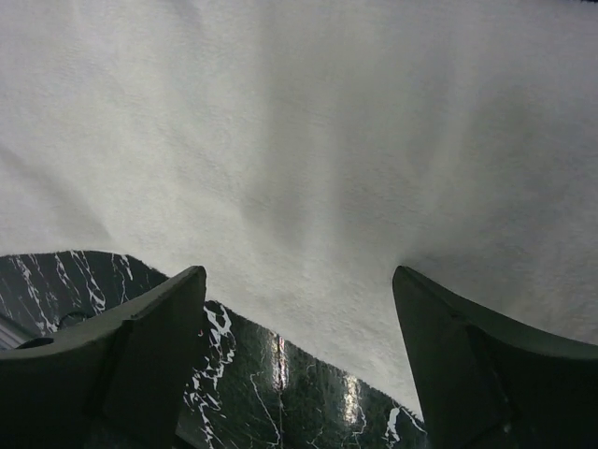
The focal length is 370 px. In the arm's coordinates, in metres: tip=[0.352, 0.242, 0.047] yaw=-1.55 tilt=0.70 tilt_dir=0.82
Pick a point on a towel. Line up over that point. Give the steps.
Towel: pixel (304, 147)
Where the gripper would land: (325, 254)
Offset right in the image ≈ -0.010 m
Offset up in the image ≈ 0.047 m
Image right, in the arm's axes = (cos(yaw), sin(yaw)) = (cos(-1.55), sin(-1.55)) = (0.021, -1.000)
Image up, in the arm's axes = (-sin(yaw), cos(yaw)) = (1.000, 0.021)
Move = offset right × image right + offset up × image up = -0.010 × (0.021, -1.000) + 0.047 × (1.000, 0.021) = (0.047, 0.011) m
Goal = tip + move = (0.352, 0.242) + (0.047, 0.011) = (0.399, 0.253) m
Length of the move = √(0.047² + 0.011²) = 0.048 m
Lined up already (within 0.02 m)? 0.048 ≥ 0.02, so no
